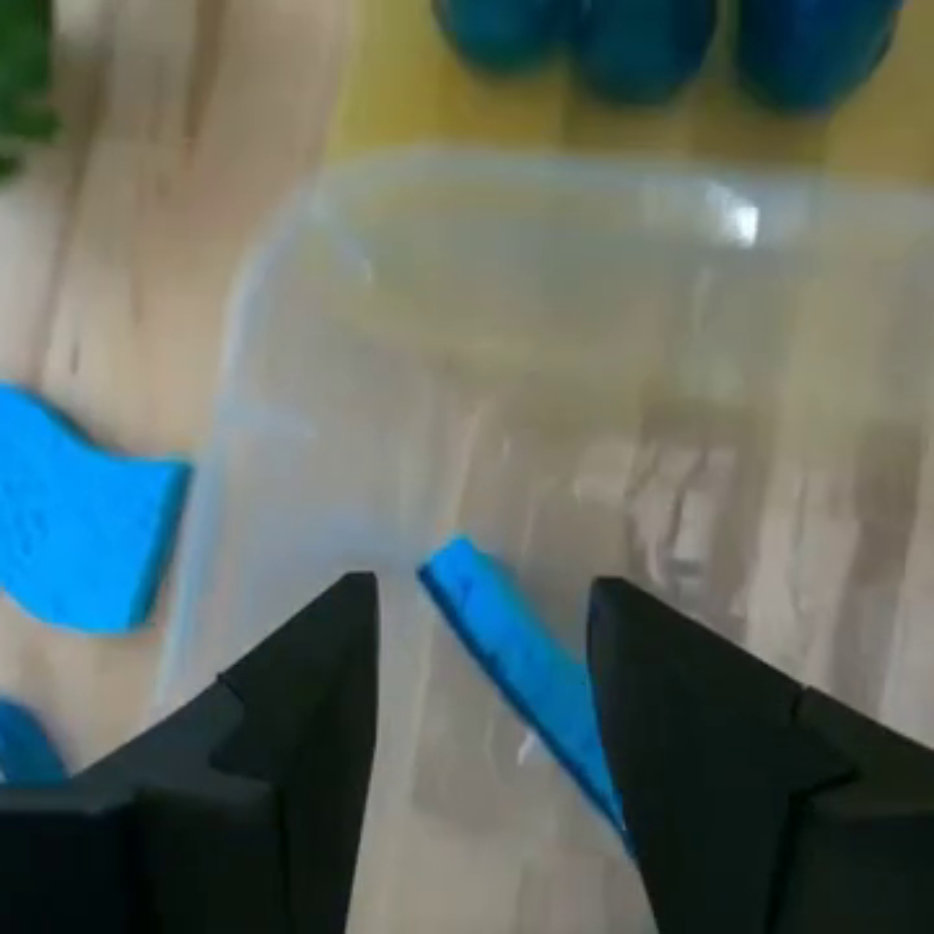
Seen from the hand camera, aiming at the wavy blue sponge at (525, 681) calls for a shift down.
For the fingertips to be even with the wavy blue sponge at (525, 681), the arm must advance 0.08 m.
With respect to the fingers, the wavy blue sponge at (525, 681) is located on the right.
